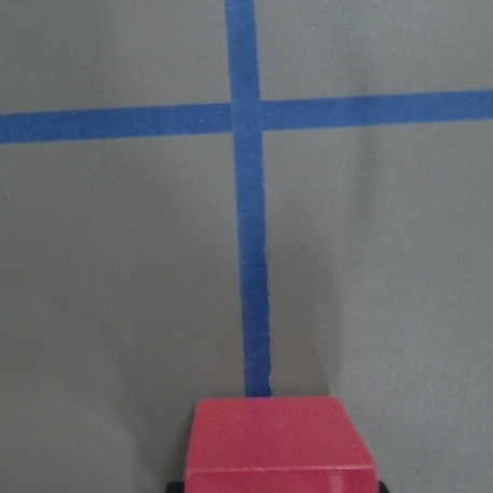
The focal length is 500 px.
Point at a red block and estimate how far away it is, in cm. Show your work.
Position in the image: (297, 444)
Opposite edges: (190, 444), (363, 444)
Apparent size = 363 − 190 = 173 px
Actual size ≈ 5.0 cm
Depth = focal length × actual size ÷ apparent size = 500 × 5.0 ÷ 173 = 14.5 cm
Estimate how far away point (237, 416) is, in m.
0.161
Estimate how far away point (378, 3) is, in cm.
16.7
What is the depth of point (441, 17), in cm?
16.7
